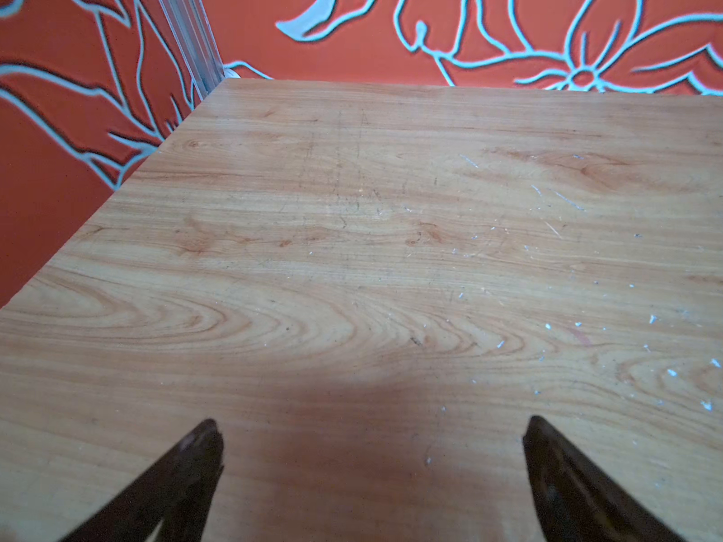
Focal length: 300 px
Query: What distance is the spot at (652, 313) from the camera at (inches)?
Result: The camera is separated from the spot at (652, 313) by 7 inches.
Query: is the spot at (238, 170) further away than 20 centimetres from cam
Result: yes
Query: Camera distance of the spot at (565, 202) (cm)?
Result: From the viewpoint of this photo, the spot at (565, 202) is 25 centimetres away.
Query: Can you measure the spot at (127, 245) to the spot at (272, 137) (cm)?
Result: The straight-line distance between the spot at (127, 245) and the spot at (272, 137) is 17 centimetres.
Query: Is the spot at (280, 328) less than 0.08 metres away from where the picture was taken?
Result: no
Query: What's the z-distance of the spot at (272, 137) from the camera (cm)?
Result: In this image, the depth of the spot at (272, 137) is roughly 33 centimetres.
